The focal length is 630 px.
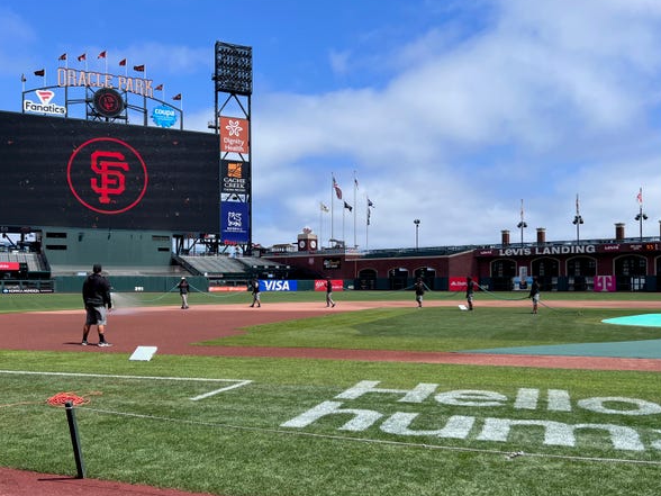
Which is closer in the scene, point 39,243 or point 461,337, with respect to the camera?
point 461,337

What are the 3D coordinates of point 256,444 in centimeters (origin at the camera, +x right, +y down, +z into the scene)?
(-83, 222, 698)

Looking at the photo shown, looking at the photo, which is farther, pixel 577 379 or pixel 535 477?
pixel 577 379

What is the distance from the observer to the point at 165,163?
236 ft

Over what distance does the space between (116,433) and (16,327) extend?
18298mm

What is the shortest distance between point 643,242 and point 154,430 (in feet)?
227

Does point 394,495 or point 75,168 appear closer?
point 394,495

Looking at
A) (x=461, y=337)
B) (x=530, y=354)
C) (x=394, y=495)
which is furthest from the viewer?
(x=461, y=337)

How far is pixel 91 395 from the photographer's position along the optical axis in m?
9.93

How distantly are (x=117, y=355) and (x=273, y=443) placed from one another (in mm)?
8999

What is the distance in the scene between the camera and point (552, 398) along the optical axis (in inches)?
372

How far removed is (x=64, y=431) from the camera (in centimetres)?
774

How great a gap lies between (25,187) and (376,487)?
67.7m

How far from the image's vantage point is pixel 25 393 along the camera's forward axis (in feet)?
33.0

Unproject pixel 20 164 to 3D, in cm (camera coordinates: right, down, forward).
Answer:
(-3178, -850, 6459)

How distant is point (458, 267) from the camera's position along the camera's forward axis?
3045 inches

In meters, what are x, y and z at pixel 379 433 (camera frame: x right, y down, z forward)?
(0.59, 2.25, 7.49)

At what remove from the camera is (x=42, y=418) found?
8316 mm

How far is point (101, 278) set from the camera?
16631 mm

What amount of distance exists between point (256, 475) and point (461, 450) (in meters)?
2.26

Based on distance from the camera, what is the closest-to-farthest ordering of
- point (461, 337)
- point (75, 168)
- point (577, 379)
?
point (577, 379) → point (461, 337) → point (75, 168)

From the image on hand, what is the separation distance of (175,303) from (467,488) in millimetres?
41976

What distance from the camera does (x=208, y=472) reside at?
6062 millimetres
